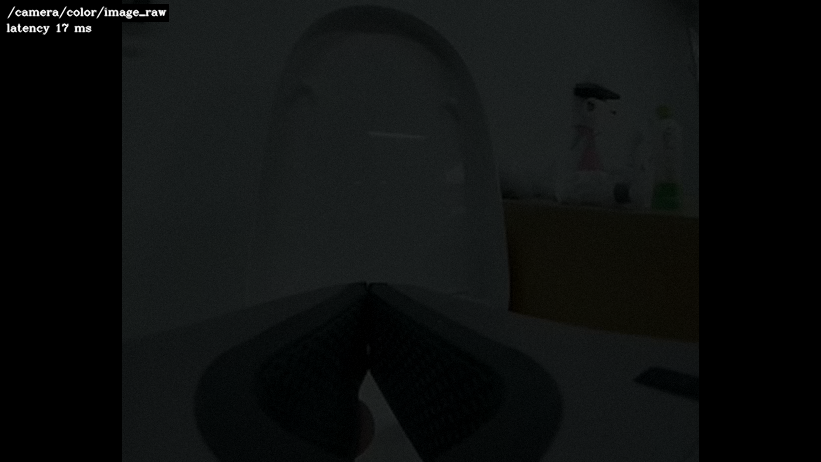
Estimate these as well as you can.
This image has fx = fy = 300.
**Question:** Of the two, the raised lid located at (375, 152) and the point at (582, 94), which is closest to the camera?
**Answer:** raised lid located at (375, 152)

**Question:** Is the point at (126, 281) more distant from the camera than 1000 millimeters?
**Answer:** no

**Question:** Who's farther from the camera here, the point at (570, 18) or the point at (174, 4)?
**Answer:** point at (570, 18)

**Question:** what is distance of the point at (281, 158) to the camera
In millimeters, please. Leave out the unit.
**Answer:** 412

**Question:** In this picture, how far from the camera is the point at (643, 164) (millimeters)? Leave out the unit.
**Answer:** 986

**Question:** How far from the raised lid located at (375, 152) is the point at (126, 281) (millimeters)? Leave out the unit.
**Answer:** 683

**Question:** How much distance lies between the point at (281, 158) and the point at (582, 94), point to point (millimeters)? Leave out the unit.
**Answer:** 1427

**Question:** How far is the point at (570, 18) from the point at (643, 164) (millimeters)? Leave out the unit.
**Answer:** 853

